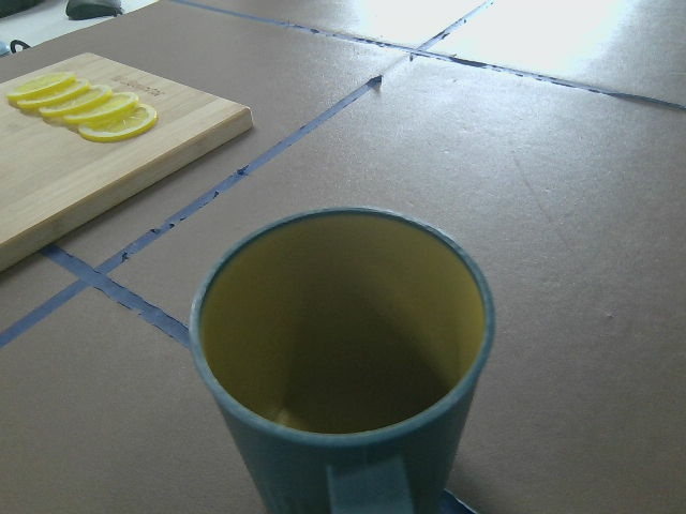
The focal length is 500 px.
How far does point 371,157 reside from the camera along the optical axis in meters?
0.366

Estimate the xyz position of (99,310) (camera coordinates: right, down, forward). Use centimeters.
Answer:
(-13.0, 2.7, 26.6)

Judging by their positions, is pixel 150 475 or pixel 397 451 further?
pixel 150 475

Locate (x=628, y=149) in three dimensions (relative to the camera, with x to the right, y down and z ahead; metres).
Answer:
(0.206, -0.080, 0.360)

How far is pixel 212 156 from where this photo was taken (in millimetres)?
375

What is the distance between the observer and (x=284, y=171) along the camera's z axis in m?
0.357

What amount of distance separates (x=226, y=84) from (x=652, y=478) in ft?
1.448

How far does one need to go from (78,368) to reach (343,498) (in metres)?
0.180

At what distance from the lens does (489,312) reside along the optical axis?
0.442 feet

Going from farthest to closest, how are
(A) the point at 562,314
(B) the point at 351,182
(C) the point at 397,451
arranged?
(B) the point at 351,182 → (A) the point at 562,314 → (C) the point at 397,451

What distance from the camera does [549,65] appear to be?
0.473 meters

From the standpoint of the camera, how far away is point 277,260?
166 mm

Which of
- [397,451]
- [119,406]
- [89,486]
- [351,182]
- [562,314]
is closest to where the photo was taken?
[397,451]

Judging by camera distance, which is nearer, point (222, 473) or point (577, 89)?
point (222, 473)

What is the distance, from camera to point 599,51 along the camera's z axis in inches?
19.36

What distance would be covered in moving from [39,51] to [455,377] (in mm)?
603

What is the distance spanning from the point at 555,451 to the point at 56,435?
20.8 centimetres

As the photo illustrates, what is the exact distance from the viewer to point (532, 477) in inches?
7.54

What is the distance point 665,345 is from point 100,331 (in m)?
0.276

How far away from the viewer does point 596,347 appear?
0.769ft

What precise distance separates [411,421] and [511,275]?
18.0cm

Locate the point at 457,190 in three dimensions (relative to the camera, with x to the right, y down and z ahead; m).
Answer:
(0.076, -0.046, 0.331)

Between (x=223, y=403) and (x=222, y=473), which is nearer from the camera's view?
(x=223, y=403)
